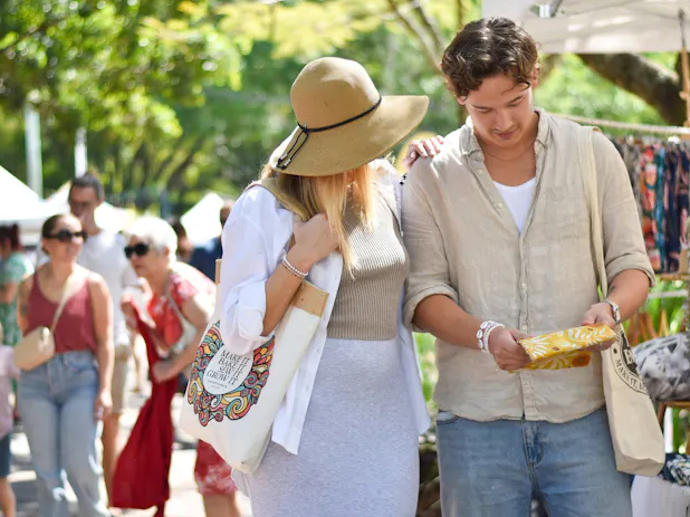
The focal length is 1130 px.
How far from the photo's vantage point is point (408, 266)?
3.33 m

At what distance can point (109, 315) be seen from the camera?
672 centimetres

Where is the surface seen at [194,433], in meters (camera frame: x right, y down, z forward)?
(-0.44, 0.51, 3.28)

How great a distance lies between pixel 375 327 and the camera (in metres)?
3.24

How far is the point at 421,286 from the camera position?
3.31 m

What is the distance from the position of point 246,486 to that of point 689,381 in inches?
80.0

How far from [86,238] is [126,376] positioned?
1.13 meters

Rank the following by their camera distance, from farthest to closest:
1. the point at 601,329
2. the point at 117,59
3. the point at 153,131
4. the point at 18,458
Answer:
the point at 153,131 > the point at 117,59 > the point at 18,458 > the point at 601,329

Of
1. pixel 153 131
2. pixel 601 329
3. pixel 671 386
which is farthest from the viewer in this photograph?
pixel 153 131

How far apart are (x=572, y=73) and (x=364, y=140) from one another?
20.2m

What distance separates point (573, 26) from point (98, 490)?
3659mm

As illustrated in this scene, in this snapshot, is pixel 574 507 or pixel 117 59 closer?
pixel 574 507

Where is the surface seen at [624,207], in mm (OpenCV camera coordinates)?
(818, -150, 3290)

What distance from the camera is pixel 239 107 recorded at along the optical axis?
33365 mm

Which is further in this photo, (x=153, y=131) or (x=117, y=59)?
(x=153, y=131)

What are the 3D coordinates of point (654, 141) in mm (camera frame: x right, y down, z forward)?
(1721, -651, 6252)

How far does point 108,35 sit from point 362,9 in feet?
14.4

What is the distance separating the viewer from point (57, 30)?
549 inches

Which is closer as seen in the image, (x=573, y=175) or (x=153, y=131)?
(x=573, y=175)

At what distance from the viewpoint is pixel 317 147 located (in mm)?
3231

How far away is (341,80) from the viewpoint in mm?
3262

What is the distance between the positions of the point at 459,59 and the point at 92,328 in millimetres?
4107

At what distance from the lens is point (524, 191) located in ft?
10.8
